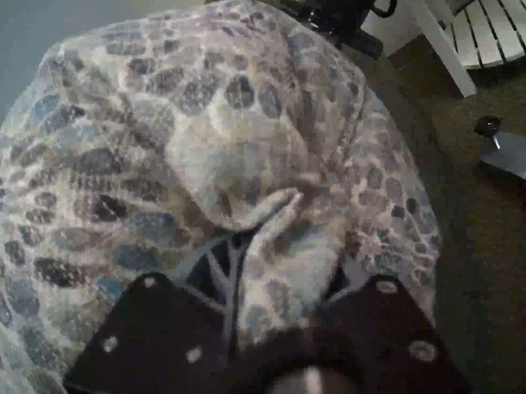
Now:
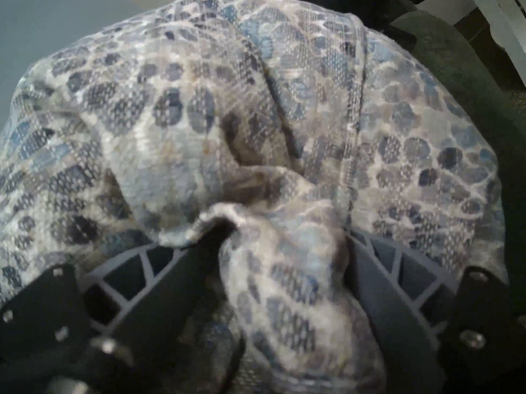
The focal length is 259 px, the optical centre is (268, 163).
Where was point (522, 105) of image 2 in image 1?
[457, 111]
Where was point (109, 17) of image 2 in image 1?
[107, 14]
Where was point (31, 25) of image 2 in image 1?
[33, 16]
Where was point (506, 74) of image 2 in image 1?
[451, 83]
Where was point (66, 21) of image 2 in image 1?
[64, 14]
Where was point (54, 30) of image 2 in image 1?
[53, 21]
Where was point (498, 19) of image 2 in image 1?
[438, 36]
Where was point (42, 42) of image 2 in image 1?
[42, 33]
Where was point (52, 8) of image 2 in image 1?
[52, 1]
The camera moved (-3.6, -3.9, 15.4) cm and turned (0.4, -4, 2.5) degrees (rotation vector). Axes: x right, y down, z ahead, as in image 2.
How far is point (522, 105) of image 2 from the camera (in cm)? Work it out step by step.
Same point in image 1: (457, 111)
Lens distortion: too large to triangulate
Estimated depth: about 64.0 cm
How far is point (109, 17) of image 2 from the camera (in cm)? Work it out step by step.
Same point in image 1: (107, 14)
Lens distortion: too large to triangulate
Estimated depth: about 128.6 cm
